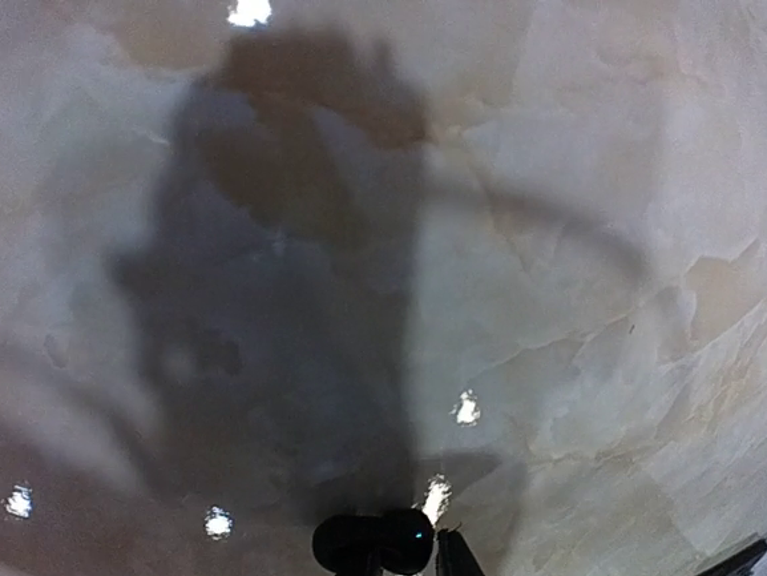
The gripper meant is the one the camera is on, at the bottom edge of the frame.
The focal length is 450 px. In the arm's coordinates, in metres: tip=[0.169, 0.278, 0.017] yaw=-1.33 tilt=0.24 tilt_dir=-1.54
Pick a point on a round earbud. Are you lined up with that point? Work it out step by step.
Round earbud: pixel (371, 540)
Going straight down, the gripper lands at: (406, 550)
Error right in the image: about -0.007 m
Error up in the image: about 0.006 m
Image right, in the arm's axes = (cos(yaw), sin(yaw)) = (cos(-1.33), sin(-1.33)) = (0.238, -0.971)
Image up, in the arm's axes = (-sin(yaw), cos(yaw)) = (0.971, 0.238)
Move = error right * image right + error up * image up = -0.007 * (0.238, -0.971) + 0.006 * (0.971, 0.238) = (0.004, 0.008) m
New position = tip + move = (0.169, 0.278) + (0.004, 0.008) = (0.173, 0.286) m
Length of the move = sqrt(0.004^2 + 0.008^2) = 0.009 m
Lined up (within 0.02 m)? 0.009 < 0.02, so yes
